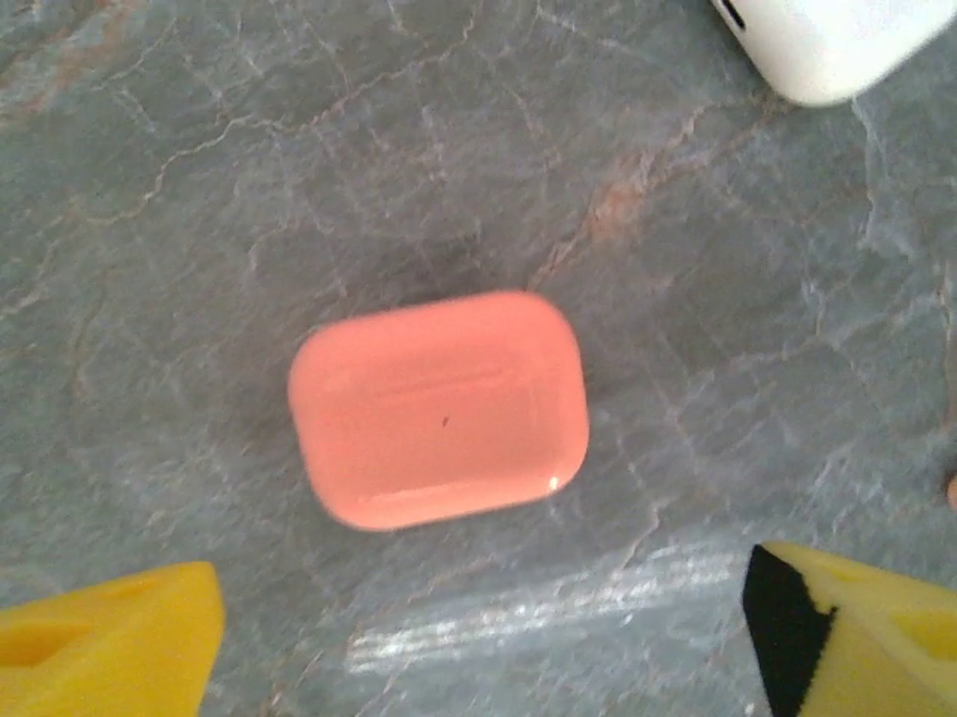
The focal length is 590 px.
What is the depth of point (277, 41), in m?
0.12
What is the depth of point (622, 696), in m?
0.15
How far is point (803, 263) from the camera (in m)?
0.14
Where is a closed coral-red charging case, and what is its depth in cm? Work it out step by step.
Location: (440, 408)
Edge pixels: (299, 439), (582, 381)
Apparent size = √((582 - 299)² + (439 - 381)²) = 289 px
True size ≈ 5.8 cm
Distance = focal length × true size / apparent size = 590 × 5.8 / 289 = 11.8 cm
